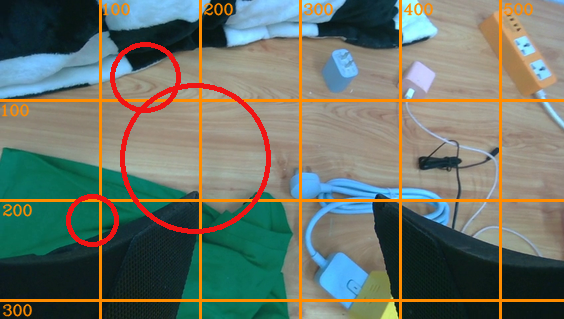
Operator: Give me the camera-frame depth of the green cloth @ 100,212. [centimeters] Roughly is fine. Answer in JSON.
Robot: {"result_cm": 29}
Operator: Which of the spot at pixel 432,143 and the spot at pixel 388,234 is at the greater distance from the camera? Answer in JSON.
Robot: {"result": "spot at pixel 432,143"}
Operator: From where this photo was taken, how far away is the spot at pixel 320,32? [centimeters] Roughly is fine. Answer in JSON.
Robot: {"result_cm": 41}
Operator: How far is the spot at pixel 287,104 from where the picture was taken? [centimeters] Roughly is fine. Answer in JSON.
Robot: {"result_cm": 39}
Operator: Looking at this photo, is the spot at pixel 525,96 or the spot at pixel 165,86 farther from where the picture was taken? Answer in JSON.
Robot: {"result": "spot at pixel 525,96"}
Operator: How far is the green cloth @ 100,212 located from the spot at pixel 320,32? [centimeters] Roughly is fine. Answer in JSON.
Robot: {"result_cm": 36}
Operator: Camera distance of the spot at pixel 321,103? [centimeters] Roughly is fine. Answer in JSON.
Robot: {"result_cm": 40}
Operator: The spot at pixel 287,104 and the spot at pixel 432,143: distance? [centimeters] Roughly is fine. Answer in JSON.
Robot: {"result_cm": 23}
